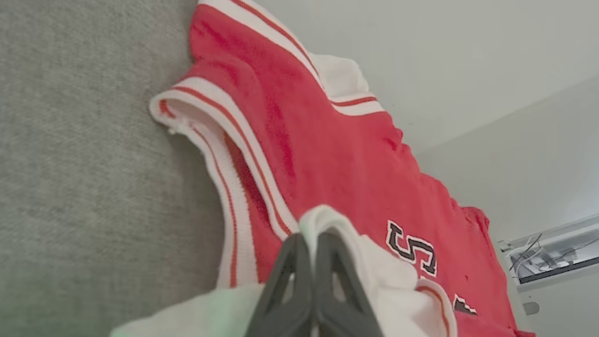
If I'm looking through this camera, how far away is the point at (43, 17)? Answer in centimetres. Around 12.6 centimetres.
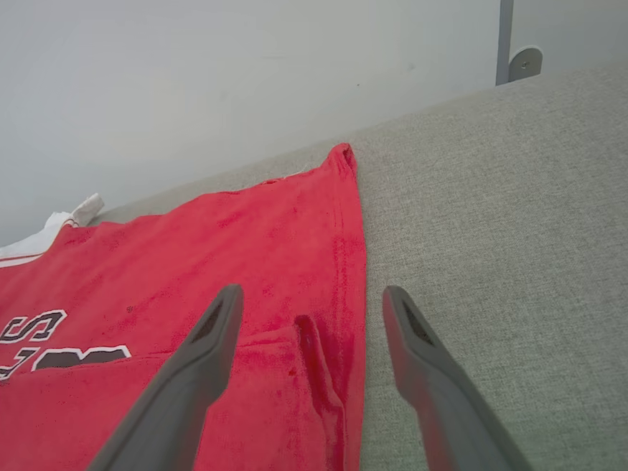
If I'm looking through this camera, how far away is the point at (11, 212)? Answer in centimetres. Around 56.1 centimetres.
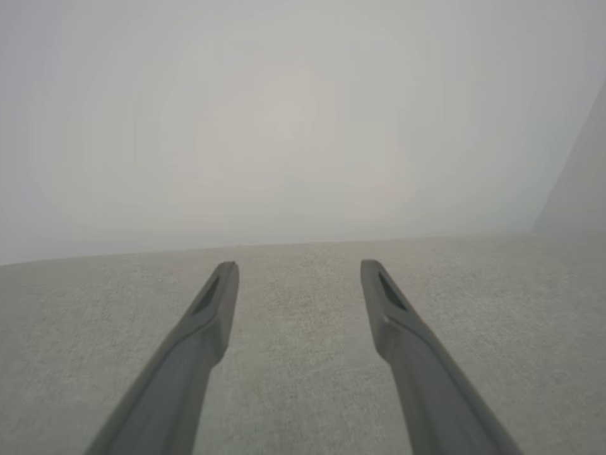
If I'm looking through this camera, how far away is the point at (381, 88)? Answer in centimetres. Around 47.0 centimetres.
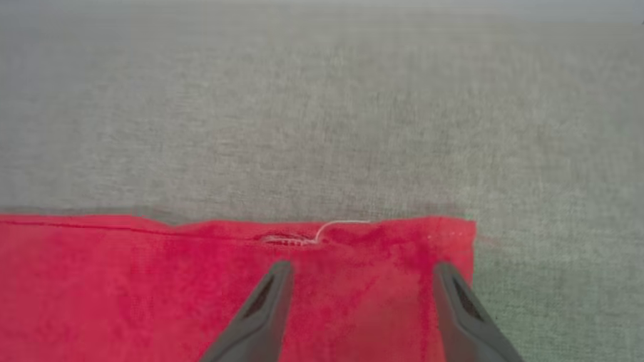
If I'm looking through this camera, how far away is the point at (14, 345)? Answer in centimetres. Around 13.4 centimetres.
